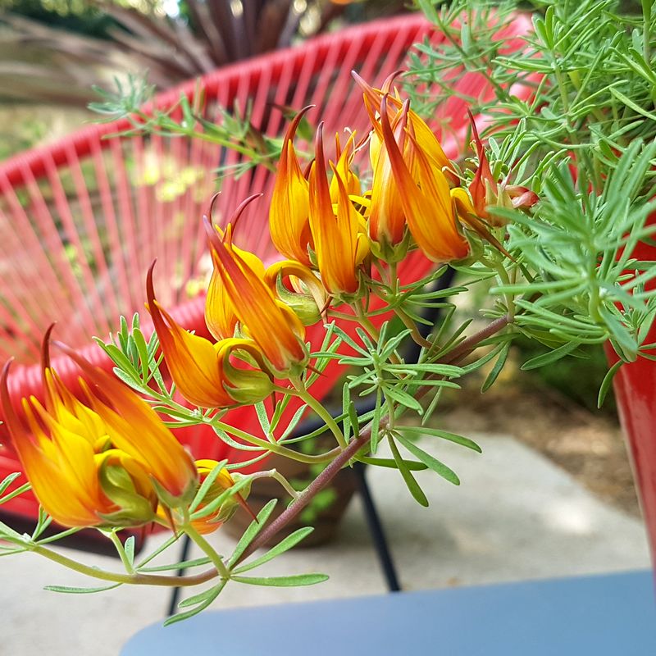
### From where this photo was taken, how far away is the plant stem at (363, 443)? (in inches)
10.7 in.

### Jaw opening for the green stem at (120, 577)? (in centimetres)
0.2 cm.

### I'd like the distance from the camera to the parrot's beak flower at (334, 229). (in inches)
10.0 in.

